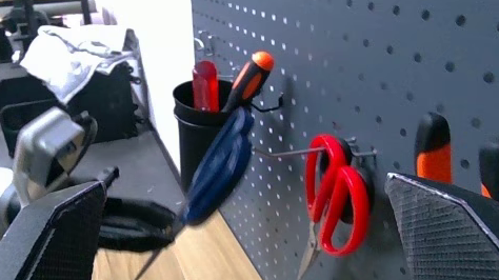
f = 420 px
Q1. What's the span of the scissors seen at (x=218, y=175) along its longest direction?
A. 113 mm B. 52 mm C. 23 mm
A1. A. 113 mm

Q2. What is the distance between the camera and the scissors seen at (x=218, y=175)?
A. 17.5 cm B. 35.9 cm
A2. B. 35.9 cm

